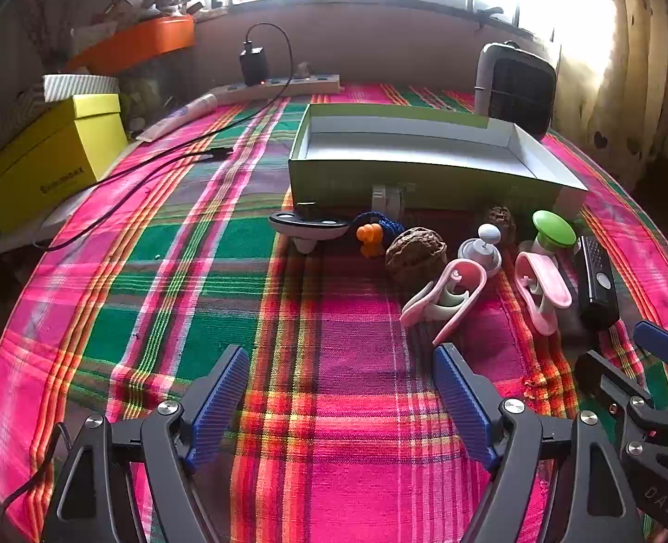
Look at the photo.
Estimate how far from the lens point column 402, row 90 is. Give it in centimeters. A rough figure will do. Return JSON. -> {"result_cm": 47}
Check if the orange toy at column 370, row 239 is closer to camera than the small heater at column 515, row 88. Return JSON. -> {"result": true}
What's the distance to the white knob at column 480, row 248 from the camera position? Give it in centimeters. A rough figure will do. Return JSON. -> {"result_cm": 14}
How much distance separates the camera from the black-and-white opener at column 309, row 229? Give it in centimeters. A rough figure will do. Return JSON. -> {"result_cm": 14}
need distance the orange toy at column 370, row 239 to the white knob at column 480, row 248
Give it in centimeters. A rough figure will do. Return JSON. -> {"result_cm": 6}
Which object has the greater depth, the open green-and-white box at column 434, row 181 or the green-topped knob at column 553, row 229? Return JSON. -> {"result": "open green-and-white box"}
